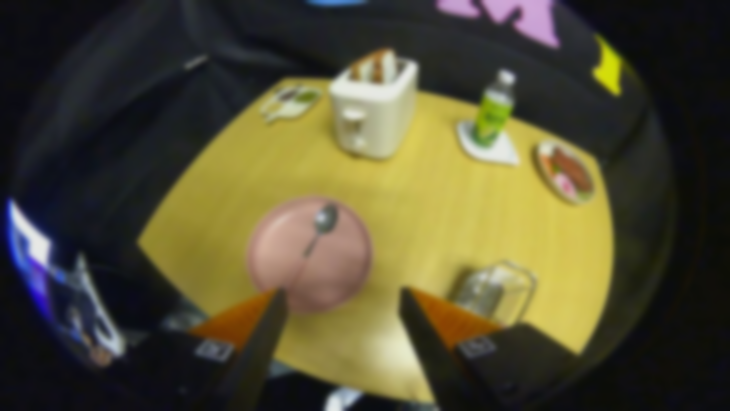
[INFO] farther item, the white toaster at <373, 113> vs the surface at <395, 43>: The surface at <395, 43>
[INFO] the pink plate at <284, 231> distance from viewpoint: 36.6 centimetres
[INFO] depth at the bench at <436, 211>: 38.7 centimetres
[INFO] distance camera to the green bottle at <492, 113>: 36.2 centimetres
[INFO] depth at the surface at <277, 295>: 12.5 centimetres
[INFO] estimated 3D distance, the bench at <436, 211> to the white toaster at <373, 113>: 21.7 centimetres
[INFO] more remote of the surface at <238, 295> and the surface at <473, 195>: The surface at <473, 195>
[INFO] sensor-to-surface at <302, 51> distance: 61.2 centimetres
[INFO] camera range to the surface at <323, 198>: 37.9 centimetres
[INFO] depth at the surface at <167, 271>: 33.1 centimetres
